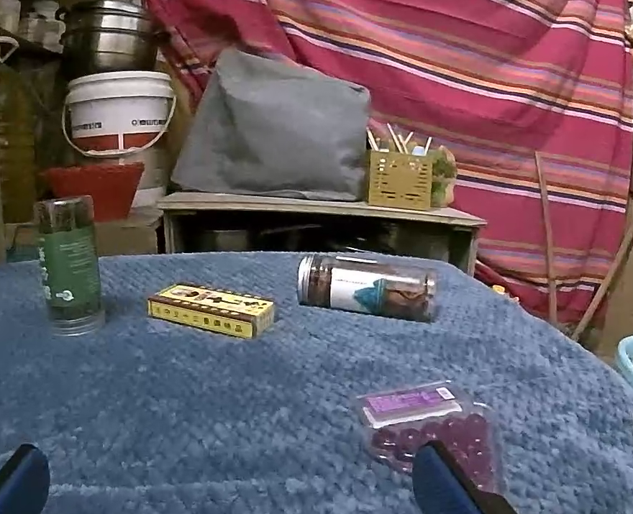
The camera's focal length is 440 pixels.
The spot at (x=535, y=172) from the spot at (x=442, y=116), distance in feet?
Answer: About 1.5 feet apart.
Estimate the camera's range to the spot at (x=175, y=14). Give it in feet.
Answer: Around 4.0 feet.
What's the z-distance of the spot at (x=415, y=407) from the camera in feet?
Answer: The spot at (x=415, y=407) sits about 0.9 feet away.
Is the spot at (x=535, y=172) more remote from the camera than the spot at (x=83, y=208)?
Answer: Yes.
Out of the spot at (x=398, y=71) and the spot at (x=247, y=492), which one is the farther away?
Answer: Farther: the spot at (x=398, y=71)
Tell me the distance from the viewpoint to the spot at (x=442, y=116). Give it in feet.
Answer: Roughly 4.5 feet from the viewpoint.
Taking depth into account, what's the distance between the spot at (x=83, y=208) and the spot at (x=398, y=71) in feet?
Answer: I'd say 3.9 feet.
